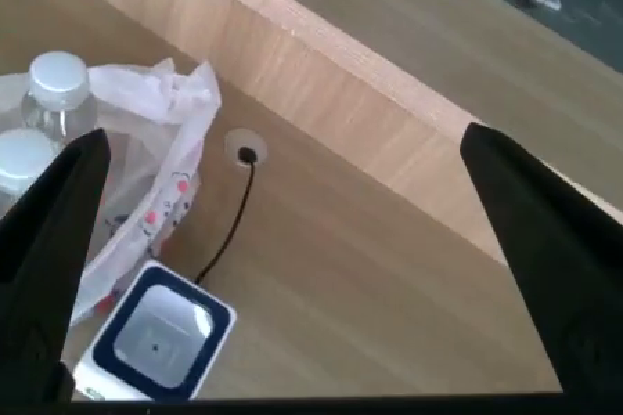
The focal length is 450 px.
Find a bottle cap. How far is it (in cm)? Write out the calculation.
Location: (60, 75)
Edge pixels: (59, 51), (59, 109)
Span in the image = 109 - 51 = 58 px
Real span ≈ 3.9 cm
Depth = focal length * real span / span in the image = 450 * 3.9 / 58 = 30.3 cm
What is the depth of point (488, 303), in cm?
55.4
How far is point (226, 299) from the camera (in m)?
0.465
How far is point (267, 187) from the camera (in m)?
0.547
